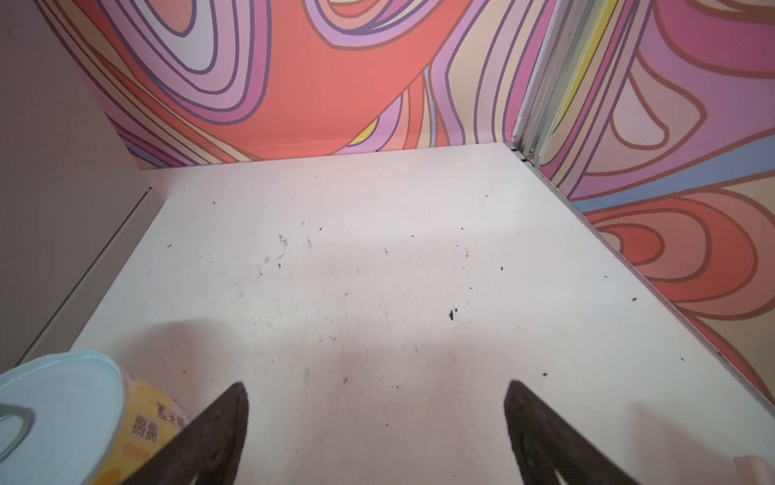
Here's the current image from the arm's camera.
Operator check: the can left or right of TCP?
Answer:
left
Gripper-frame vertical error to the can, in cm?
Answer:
down 2.2 cm
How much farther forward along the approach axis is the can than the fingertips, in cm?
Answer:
0.6 cm
